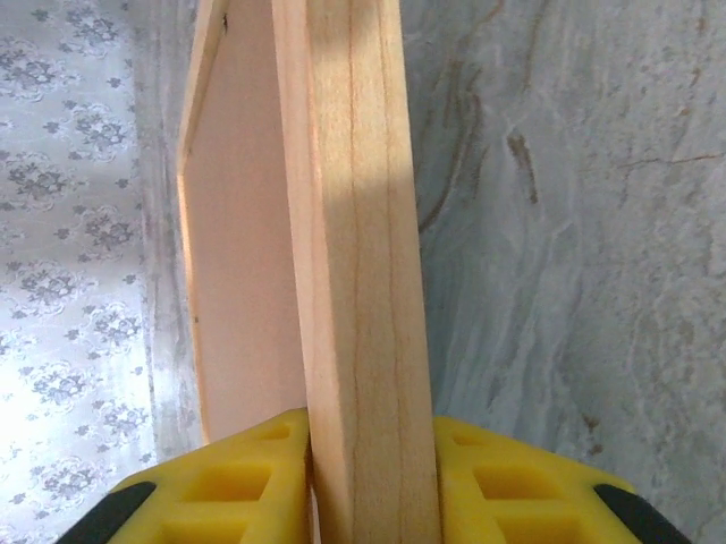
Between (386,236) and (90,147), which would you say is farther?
(90,147)

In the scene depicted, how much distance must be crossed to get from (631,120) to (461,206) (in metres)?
0.058

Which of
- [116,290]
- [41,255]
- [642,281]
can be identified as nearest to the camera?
[642,281]

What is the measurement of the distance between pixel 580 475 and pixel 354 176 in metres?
0.055

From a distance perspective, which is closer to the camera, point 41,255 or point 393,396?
point 393,396

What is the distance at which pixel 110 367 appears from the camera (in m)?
0.534

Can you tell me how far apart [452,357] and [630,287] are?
6.8 centimetres

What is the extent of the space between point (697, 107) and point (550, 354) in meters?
0.073

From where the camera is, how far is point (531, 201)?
134 millimetres

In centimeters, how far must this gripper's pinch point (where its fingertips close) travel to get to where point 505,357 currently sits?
6.9

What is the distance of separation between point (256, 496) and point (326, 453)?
1.3 centimetres

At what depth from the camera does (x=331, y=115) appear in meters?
0.065

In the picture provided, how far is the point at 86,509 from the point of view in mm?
530

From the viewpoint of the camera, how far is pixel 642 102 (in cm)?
10.8

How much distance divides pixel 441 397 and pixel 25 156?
52.3 cm

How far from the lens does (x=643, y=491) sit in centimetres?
11.6

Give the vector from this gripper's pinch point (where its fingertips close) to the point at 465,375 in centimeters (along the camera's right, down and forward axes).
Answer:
(3.4, 0.2, 6.7)

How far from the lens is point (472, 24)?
0.145m

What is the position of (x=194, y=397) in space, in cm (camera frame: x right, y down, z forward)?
(-16.6, 11.9, 42.3)

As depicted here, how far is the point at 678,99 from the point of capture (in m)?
0.103

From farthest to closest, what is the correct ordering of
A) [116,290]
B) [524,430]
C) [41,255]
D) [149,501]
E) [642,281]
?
[116,290]
[41,255]
[524,430]
[642,281]
[149,501]

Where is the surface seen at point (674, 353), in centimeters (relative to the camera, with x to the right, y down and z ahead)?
(7.5, 2.0, 10.8)

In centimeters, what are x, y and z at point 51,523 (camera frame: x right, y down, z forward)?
(-36.7, 29.0, 51.0)

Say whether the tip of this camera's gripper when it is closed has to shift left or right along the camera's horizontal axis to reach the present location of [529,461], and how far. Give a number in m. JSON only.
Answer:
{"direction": "right", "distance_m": 0.024}

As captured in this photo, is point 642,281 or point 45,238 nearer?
point 642,281

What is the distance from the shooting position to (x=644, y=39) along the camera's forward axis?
107 millimetres

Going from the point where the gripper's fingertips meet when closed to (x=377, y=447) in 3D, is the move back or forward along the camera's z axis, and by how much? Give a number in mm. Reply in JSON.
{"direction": "back", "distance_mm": 28}
